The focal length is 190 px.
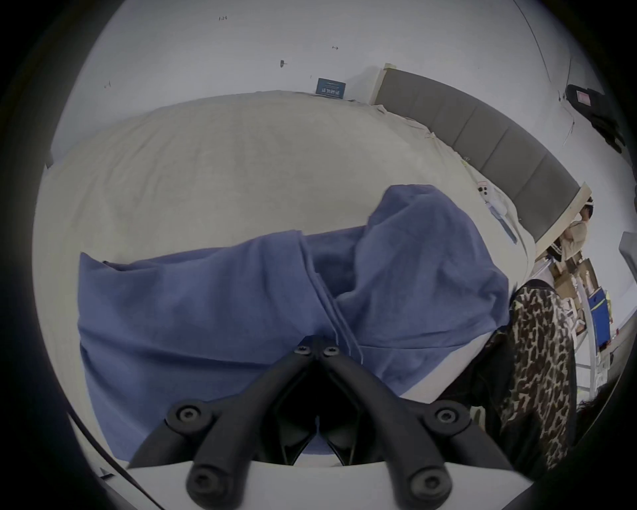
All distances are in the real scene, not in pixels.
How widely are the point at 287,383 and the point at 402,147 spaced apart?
54.4cm

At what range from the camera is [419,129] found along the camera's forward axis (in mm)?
622

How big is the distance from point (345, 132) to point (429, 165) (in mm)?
231

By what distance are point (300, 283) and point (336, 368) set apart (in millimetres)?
68

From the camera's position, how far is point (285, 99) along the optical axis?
541mm

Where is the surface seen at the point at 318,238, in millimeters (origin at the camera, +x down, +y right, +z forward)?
(-16, -1, 175)

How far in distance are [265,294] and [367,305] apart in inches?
3.02

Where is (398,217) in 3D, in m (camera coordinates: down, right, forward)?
(-0.034, 0.071, 0.156)

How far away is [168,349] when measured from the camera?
9.7 centimetres

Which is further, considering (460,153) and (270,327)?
(460,153)

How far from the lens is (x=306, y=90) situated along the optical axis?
0.800 m

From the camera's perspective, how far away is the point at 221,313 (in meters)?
0.119

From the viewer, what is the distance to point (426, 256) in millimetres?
152

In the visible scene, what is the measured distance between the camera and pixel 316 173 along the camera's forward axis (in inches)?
10.00

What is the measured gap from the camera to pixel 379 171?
0.305 meters

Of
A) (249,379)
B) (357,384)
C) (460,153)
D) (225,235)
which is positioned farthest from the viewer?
(460,153)

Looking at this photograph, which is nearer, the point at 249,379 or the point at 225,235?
the point at 249,379

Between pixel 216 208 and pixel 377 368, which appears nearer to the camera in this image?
pixel 377 368

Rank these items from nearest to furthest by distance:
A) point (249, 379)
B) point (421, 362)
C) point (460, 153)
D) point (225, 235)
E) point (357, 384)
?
point (357, 384) < point (249, 379) < point (421, 362) < point (225, 235) < point (460, 153)

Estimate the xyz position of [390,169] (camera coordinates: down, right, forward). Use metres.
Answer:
(-0.167, 0.139, 0.323)

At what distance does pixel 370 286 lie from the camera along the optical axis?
0.466 ft

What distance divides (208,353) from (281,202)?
16.8cm
